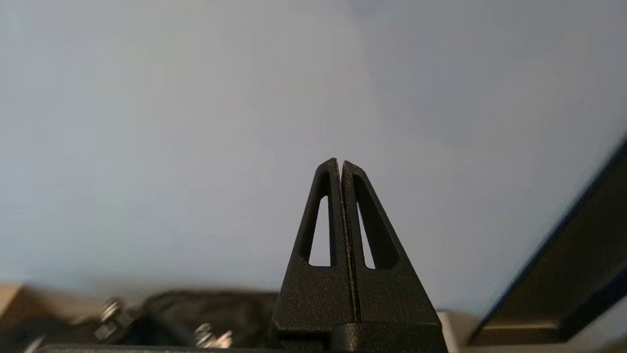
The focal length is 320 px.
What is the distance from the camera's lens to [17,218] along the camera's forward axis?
50.7 centimetres

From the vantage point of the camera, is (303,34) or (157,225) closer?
(303,34)

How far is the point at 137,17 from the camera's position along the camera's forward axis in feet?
1.02

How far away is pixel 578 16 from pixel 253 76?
0.34 metres

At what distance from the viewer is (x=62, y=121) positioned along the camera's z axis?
389 mm

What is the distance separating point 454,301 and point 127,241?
692 mm

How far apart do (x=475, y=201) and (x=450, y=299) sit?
0.32 metres

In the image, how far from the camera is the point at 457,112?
393 mm

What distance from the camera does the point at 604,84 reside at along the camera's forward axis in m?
0.37

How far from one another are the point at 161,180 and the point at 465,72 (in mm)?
421

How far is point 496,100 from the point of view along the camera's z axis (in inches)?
15.08

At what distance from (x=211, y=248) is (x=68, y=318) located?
1.472ft

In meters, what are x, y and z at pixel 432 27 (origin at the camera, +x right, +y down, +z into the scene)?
(0.121, -0.157, 0.324)

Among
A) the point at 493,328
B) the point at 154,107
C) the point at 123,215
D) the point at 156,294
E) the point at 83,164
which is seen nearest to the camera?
the point at 154,107

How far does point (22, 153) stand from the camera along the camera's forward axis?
0.42 metres

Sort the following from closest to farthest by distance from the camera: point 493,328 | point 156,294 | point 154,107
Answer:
point 154,107
point 156,294
point 493,328

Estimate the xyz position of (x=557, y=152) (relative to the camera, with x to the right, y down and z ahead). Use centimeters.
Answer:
(34.0, -4.0, 44.0)

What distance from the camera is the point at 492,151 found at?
1.431 feet

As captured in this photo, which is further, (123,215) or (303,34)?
(123,215)

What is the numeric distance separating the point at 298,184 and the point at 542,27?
1.109 ft

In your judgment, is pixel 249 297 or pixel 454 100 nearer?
pixel 454 100

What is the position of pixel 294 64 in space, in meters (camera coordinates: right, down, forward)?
(-0.021, -0.127, 0.348)

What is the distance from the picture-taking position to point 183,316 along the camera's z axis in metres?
0.61
